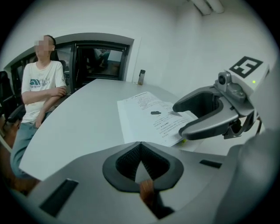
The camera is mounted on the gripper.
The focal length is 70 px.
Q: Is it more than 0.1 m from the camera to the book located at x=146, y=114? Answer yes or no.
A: Yes.
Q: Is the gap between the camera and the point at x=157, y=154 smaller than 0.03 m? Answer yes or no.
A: No.
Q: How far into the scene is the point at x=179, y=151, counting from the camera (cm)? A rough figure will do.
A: That's 7 cm.
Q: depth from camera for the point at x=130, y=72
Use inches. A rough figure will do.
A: I'd estimate 33 in.
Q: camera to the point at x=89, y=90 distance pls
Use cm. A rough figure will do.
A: It's roughly 35 cm from the lens.
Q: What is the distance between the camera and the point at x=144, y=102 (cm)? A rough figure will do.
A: Close to 25 cm.
